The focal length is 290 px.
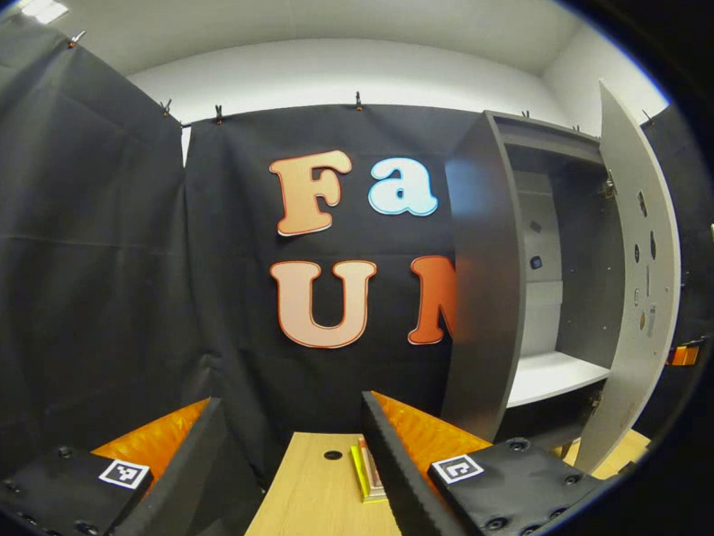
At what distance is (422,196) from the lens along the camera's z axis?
3.050ft

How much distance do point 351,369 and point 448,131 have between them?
103.9 centimetres

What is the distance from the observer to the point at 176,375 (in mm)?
697

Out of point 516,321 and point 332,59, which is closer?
point 516,321

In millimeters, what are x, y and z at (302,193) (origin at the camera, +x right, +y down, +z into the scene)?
(-173, -285, 920)

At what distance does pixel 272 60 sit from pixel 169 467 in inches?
70.95

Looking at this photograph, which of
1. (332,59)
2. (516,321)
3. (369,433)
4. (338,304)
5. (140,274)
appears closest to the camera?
(369,433)

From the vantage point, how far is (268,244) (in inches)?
35.22

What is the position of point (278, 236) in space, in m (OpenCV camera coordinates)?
(-0.251, -0.117, 0.899)

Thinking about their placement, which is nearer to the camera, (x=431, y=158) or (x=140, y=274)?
(x=140, y=274)

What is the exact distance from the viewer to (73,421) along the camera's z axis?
276 millimetres

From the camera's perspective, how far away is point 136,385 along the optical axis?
0.51 meters

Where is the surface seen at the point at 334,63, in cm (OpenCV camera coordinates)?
(-2.9, -119.0, 113.2)

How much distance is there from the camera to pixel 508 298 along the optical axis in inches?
19.54

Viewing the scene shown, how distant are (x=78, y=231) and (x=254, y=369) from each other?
73.5 centimetres

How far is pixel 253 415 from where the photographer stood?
33.43 inches

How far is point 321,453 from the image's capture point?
681 millimetres

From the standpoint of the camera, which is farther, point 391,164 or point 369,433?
point 391,164

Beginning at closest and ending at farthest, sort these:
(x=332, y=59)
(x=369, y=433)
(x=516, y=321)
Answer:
(x=369, y=433), (x=516, y=321), (x=332, y=59)

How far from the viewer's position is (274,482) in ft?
1.70

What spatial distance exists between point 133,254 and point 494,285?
2.872ft

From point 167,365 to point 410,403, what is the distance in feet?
2.57

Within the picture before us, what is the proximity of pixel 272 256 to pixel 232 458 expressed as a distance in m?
0.83
